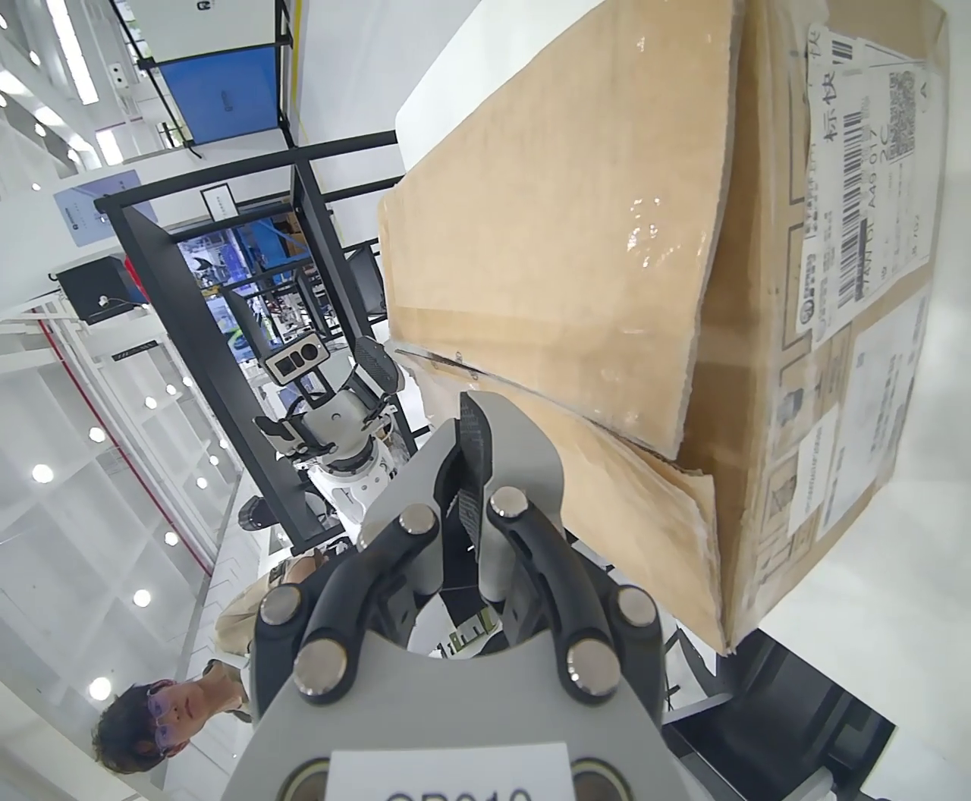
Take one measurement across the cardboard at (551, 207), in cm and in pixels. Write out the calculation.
Real size ~ 13.2 cm
Endpoints: (519, 385), (586, 14)
Size in the image = sqrt((586 - 519)**2 + (385 - 14)**2) = 377 px
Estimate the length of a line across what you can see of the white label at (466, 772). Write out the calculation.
Real size ~ 3.2 cm
Endpoints: (329, 772), (570, 772)
Size in the image = 570 - 329 = 241 px
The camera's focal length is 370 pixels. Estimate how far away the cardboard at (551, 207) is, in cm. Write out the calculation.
Depth = focal length * real size / size in the image = 370 * 13.2 / 377 = 13.0 cm
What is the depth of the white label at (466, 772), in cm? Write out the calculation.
Depth = focal length * real size / size in the image = 370 * 3.2 / 241 = 4.9 cm
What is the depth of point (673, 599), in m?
0.164
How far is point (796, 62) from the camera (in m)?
0.071
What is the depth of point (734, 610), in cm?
13.7
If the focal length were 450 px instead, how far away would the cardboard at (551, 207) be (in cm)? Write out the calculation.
Depth = focal length * real size / size in the image = 450 * 13.2 / 377 = 15.8 cm
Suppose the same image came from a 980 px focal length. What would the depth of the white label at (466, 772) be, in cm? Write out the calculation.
Depth = focal length * real size / size in the image = 980 * 3.2 / 241 = 13.0 cm
